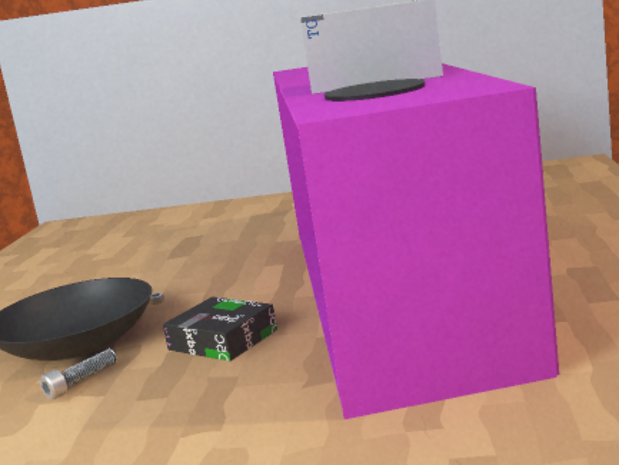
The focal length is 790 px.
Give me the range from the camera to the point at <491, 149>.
58.6 cm.
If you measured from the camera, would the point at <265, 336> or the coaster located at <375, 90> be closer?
The coaster located at <375, 90>.
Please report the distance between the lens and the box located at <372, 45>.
73.0 cm.
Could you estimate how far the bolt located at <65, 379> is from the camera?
76.3 cm.
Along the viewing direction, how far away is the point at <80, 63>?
140.0 cm.
